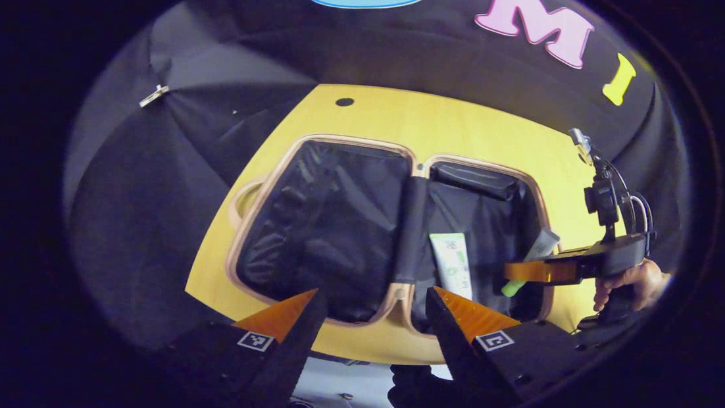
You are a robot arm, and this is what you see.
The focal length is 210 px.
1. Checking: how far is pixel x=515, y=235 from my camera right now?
29.8 cm.
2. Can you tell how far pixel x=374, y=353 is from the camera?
22.5 cm.
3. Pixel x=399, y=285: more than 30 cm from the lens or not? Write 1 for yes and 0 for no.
0
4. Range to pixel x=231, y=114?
53.1 cm.
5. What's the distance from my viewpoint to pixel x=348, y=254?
29.1 cm.
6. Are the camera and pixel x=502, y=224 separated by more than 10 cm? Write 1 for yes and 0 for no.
1
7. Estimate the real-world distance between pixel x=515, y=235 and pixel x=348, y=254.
29.0 cm.
